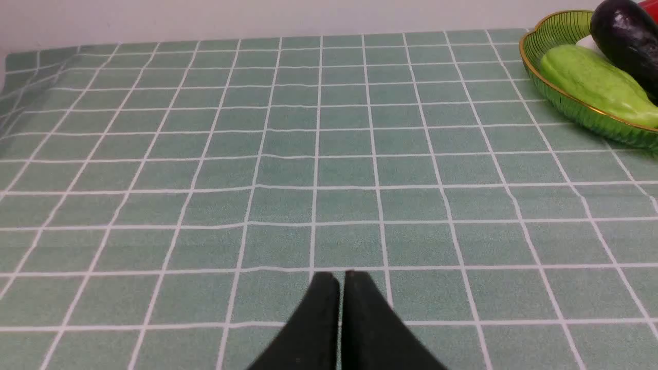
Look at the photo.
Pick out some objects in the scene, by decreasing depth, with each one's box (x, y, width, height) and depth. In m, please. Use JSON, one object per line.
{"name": "green basket", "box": [520, 10, 138, 142], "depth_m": 0.478}
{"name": "green vegetable", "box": [540, 45, 118, 83], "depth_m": 0.386}
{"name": "purple eggplant", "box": [590, 0, 68, 99], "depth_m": 0.374}

